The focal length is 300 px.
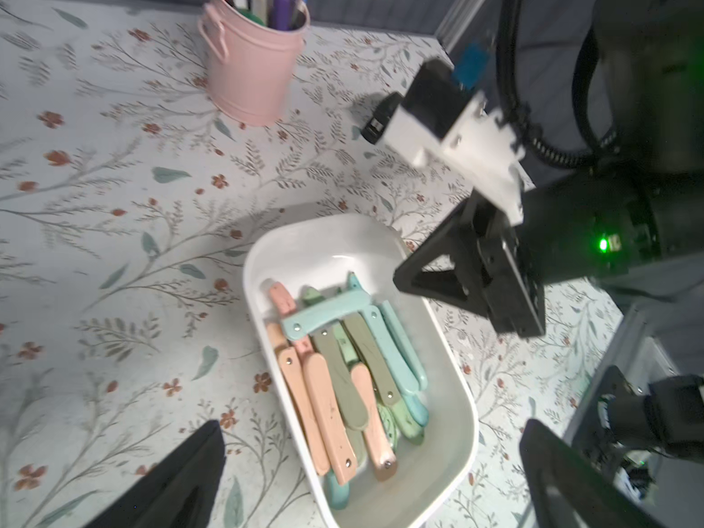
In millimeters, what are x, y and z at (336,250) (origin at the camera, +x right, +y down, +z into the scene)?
(-15, -14, 332)

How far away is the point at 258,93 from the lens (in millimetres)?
346

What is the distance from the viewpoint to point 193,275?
28.8cm

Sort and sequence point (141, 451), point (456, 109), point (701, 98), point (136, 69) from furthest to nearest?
point (136, 69), point (141, 451), point (456, 109), point (701, 98)

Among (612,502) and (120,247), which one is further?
(120,247)

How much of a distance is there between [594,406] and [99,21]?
0.788m

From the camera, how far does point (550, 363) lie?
17.21 inches

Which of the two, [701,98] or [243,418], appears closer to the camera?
[701,98]

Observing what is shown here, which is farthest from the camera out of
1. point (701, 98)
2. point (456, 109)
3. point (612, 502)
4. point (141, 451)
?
point (141, 451)

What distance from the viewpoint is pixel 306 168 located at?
389 mm

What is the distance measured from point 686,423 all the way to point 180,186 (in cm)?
62.9

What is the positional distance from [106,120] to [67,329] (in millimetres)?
191

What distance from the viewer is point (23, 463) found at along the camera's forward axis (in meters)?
0.205

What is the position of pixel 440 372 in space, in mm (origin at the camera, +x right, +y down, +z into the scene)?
(92, 104, 305)

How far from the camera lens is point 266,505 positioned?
0.801 ft

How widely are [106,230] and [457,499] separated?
0.409 metres

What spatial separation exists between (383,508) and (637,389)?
548 mm

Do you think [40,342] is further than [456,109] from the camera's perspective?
Yes

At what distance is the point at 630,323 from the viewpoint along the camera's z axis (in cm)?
57.7

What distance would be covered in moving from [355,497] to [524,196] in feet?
0.853

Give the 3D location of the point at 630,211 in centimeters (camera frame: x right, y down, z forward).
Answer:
(13.5, -2.4, 13.8)

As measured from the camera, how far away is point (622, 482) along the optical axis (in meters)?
0.396

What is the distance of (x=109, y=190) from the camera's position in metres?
0.287
